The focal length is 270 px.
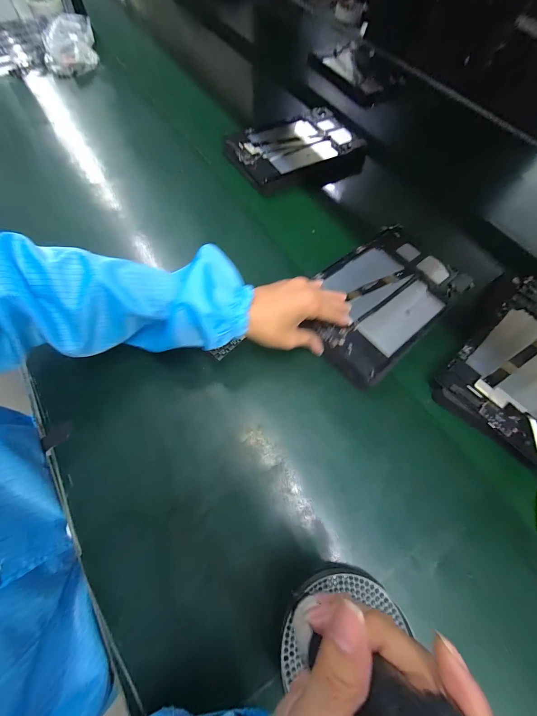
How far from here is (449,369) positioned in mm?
331

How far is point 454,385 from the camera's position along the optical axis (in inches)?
12.56

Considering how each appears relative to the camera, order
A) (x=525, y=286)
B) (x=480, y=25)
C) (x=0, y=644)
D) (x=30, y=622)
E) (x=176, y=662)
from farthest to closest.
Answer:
(x=480, y=25) > (x=525, y=286) > (x=176, y=662) > (x=30, y=622) > (x=0, y=644)

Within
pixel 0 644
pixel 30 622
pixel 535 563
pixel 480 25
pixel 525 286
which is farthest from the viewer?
pixel 480 25

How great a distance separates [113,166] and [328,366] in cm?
91.7

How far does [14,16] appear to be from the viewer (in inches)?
26.63

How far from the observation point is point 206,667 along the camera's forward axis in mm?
229

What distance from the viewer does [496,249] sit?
45.0cm

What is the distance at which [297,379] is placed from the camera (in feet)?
1.110

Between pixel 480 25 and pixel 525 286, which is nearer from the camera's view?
pixel 525 286

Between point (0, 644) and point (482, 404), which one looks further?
point (482, 404)

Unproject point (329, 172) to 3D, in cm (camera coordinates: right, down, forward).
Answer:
(11.1, -33.7, 49.9)

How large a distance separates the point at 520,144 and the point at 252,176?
1.931 ft

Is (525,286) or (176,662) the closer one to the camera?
(176,662)

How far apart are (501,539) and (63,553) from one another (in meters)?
0.426

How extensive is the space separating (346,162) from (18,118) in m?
0.653

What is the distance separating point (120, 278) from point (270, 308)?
0.146 metres

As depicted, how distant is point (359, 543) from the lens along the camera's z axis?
271mm

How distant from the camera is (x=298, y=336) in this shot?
0.312 m

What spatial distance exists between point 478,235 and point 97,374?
615 millimetres

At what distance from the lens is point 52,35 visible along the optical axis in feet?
1.890

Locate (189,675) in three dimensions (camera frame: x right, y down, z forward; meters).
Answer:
(-0.065, 0.263, 0.228)

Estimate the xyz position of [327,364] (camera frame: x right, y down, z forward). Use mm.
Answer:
(72, 8, 334)
